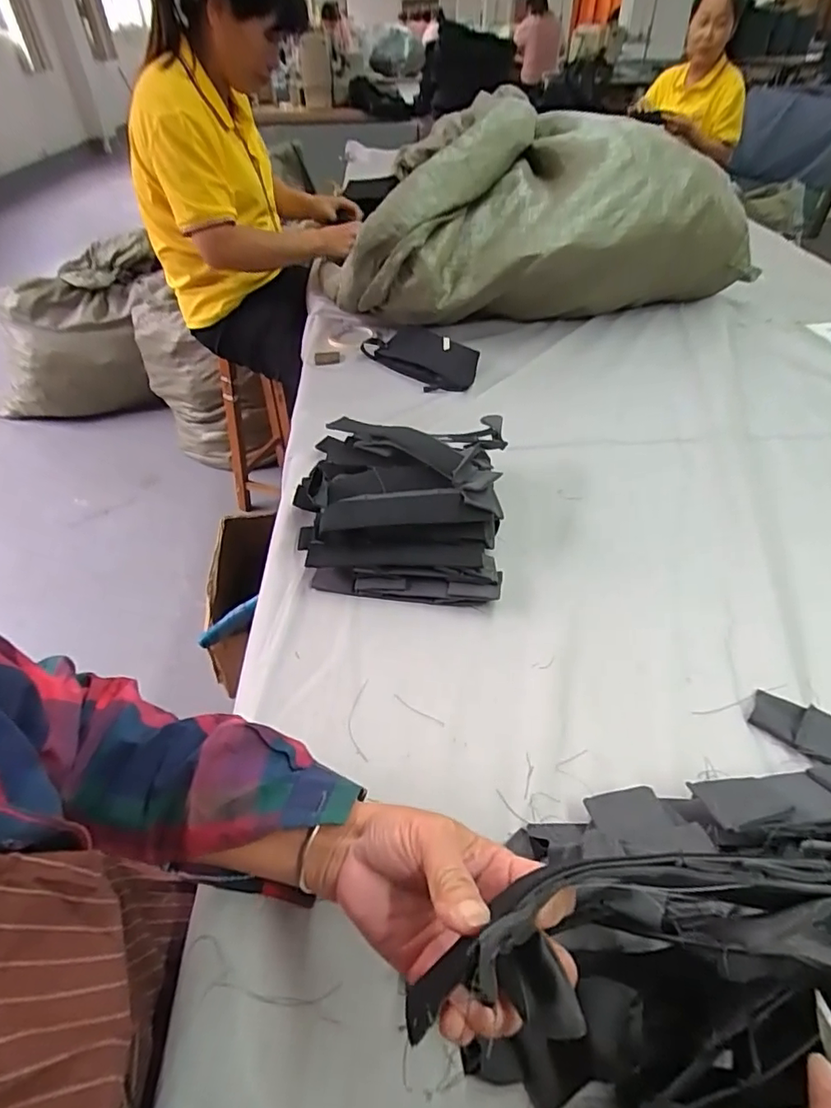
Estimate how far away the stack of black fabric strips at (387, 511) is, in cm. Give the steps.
Edges: (293, 504), (501, 506)
Physical size ≈ 23.7 cm
Size in pixels = √((501 - 293)² + (506 - 504)²) = 208 px
Focal length ≈ 540 px
Depth = focal length × physical size / size in pixels = 540 × 23.7 / 208 = 61.5 cm
